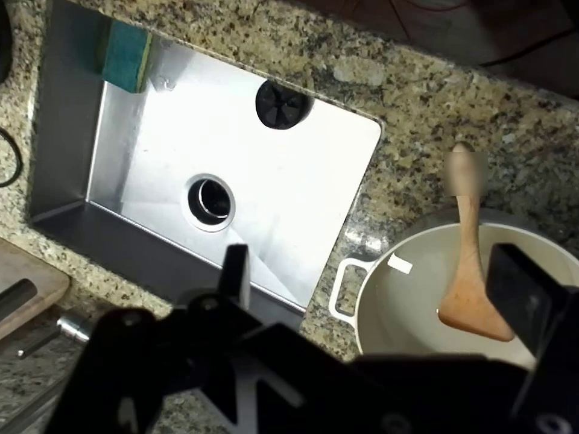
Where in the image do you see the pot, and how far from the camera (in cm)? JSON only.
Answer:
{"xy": [401, 313], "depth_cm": 57.3}

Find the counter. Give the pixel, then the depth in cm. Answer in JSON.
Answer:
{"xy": [425, 102], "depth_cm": 50.5}

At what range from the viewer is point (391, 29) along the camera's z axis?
1305 millimetres

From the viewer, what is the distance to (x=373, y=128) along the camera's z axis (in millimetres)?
687

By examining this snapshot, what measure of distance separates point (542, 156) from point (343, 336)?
0.34m

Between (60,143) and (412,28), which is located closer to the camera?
(60,143)

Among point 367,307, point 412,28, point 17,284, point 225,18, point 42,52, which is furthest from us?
point 412,28

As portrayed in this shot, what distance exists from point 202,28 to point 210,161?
27.6 centimetres

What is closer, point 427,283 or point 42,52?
point 427,283

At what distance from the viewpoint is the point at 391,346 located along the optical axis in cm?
56.5

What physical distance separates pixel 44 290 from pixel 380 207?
57.7 centimetres

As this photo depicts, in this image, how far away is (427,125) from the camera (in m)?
0.51

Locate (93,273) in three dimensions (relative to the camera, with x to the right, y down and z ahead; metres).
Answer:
(-0.337, 0.097, 0.760)

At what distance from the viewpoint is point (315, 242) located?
77.5cm

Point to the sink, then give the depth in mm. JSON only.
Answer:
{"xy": [268, 199], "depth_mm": 784}

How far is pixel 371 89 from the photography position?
1.707 feet

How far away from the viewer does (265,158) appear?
0.77m

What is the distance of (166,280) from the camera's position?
0.77 metres

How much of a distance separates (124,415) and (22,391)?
0.77 meters

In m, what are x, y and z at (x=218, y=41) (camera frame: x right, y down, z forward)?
(-0.091, -0.224, 0.564)
